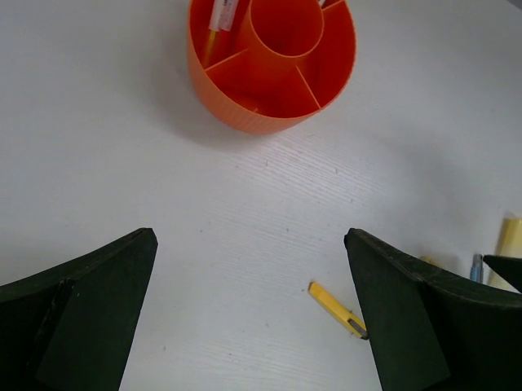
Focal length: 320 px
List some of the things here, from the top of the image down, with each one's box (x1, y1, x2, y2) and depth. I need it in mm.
- orange pen holder: [188, 0, 356, 134]; 253 mm
- pen: [203, 0, 226, 68]; 274 mm
- yellow utility knife: [308, 282, 369, 340]; 375 mm

